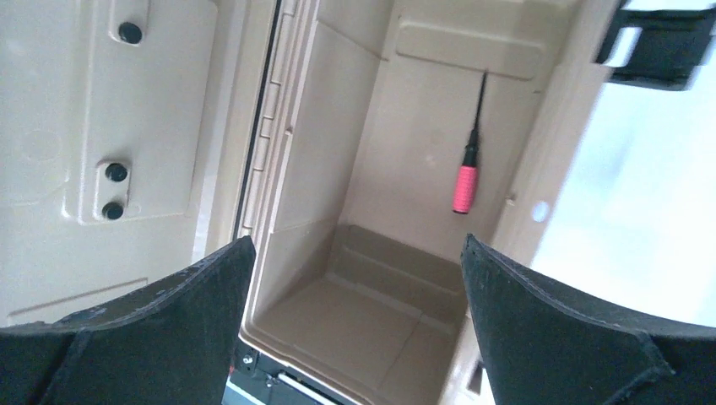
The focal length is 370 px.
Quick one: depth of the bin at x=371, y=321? 17.4 inches
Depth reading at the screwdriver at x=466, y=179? 16.8 inches
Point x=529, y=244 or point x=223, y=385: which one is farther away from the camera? point x=529, y=244
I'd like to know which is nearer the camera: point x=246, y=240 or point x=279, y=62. point x=246, y=240
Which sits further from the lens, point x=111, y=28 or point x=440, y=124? point x=440, y=124
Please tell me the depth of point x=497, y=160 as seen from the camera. 16.5 inches
